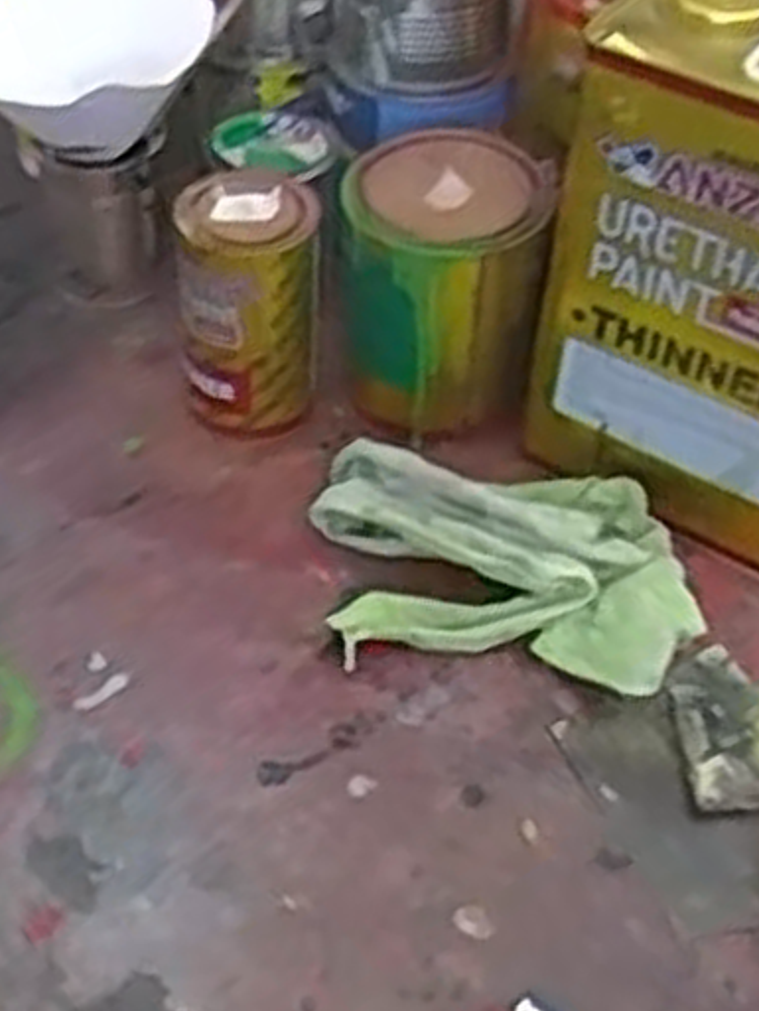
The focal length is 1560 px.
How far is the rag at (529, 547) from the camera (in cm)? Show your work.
Opposite edges: (310, 525), (683, 567)
Real size ≈ 18.1 cm
Size in pixels = √((683 - 310)² + (567 - 525)²) = 375 px
Depth = focal length × real size / size in pixels = 1560 × 18.1 / 375 = 75.3 cm
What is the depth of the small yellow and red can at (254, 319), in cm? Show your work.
Opposite edges: (246, 169), (246, 437)
Real size ≈ 14.3 cm
Size in pixels = 437 - 169 = 268 px
Depth = focal length × real size / size in pixels = 1560 × 14.3 / 268 = 83.2 cm
